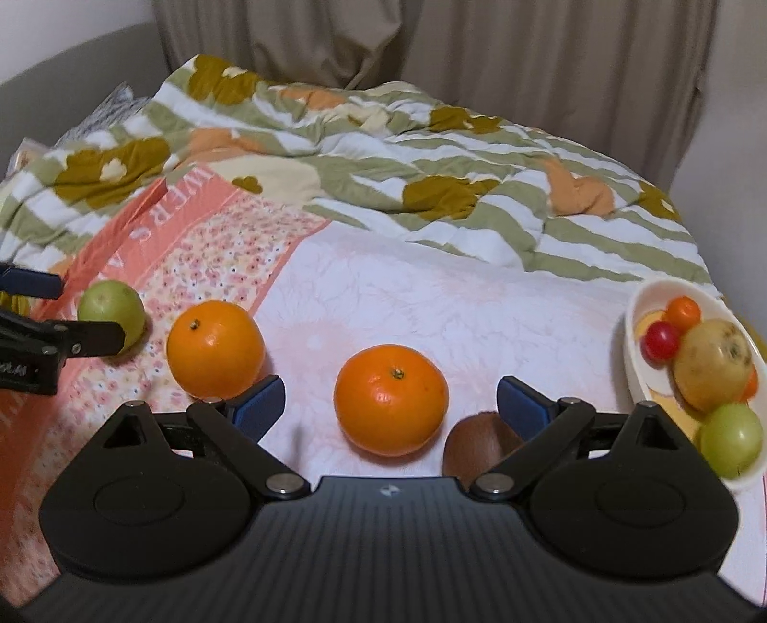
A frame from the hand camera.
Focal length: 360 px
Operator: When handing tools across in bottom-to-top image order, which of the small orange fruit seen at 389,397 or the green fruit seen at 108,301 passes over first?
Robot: The small orange fruit.
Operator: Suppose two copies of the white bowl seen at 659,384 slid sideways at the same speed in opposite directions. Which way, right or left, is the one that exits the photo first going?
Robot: Right.
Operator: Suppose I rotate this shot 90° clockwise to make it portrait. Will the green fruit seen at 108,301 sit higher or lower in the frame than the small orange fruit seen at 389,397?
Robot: Higher.
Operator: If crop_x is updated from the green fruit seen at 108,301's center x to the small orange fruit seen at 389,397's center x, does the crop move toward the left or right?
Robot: Right.
